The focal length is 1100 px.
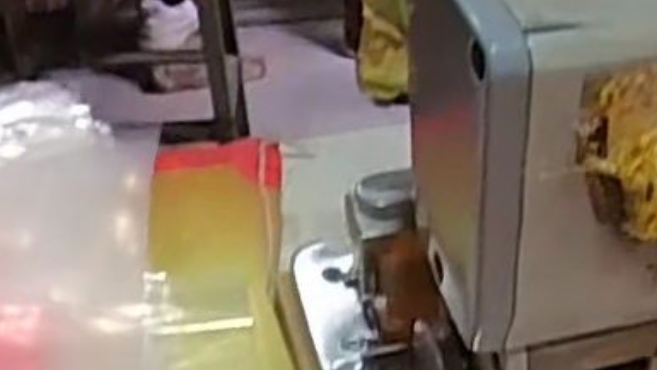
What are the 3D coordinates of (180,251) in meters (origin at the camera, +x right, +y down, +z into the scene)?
(-0.073, 0.033, 0.553)

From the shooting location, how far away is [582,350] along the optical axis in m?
0.370

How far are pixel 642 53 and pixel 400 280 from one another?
0.190 meters

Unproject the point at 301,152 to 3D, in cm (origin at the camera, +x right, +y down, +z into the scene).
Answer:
(-1.6, -2.0, 67.7)

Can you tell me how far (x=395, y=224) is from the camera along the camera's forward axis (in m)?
0.437

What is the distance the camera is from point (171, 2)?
2.076 m

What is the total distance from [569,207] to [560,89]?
40 mm

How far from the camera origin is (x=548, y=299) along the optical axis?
337 mm

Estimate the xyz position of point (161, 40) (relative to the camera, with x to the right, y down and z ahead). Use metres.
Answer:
(-0.308, -0.269, 2.091)

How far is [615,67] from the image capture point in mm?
285

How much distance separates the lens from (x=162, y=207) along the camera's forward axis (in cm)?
58.1

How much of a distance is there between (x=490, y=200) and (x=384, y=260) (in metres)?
0.152

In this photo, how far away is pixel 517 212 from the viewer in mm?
310

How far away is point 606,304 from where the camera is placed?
1.124ft

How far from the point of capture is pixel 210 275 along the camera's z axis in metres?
0.535

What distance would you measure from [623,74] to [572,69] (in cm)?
1.4

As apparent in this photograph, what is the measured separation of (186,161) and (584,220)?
14.28 inches

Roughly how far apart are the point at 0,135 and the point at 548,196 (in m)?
0.371
